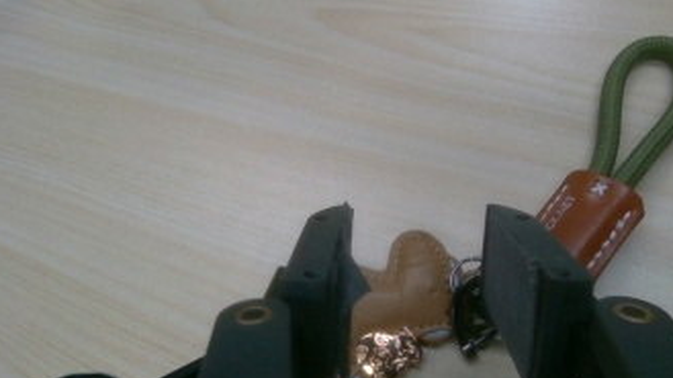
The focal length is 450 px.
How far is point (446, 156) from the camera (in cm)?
16.0
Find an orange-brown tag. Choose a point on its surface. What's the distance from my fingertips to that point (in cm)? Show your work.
Where the fingertips would meet: pixel (413, 236), depth ≈ 11.2 cm
Orange-brown tag: pixel (590, 215), depth ≈ 12.6 cm
Ahead = object depth − fingertip depth = 12.6 − 11.2 = 1.4 cm
Right of the fingertips ≈ 5.2 cm
Down from the fingertips ≈ -0.5 cm
Total distance = √(ahead² + right² + down²) = √(1.4² + 5.2² + (-0.5)²) = 5.4 cm
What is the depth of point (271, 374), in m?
0.056
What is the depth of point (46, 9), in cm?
25.0
